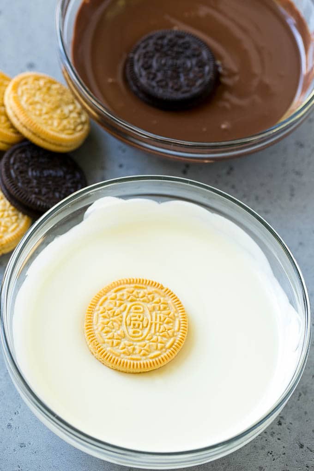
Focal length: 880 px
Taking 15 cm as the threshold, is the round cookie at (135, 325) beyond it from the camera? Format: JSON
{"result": true}
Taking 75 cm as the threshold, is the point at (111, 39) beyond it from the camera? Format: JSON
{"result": false}
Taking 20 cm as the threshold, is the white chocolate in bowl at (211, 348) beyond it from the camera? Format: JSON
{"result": true}
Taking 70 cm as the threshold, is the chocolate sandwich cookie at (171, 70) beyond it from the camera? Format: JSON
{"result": false}
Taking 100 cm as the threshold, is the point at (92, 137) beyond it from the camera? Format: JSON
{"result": false}
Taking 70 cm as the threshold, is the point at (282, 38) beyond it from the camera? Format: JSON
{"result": false}
